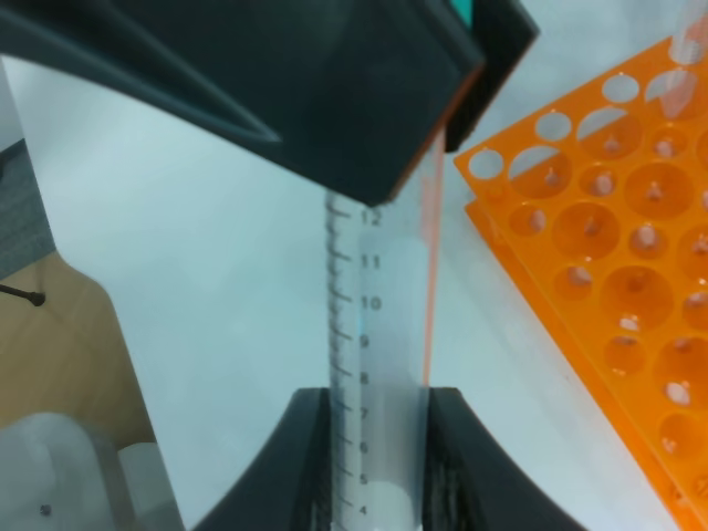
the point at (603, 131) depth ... 35.2 cm
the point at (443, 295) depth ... 36.2 cm
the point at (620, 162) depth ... 32.2 cm
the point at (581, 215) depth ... 32.0 cm
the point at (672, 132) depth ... 32.3 cm
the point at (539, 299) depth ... 33.8 cm
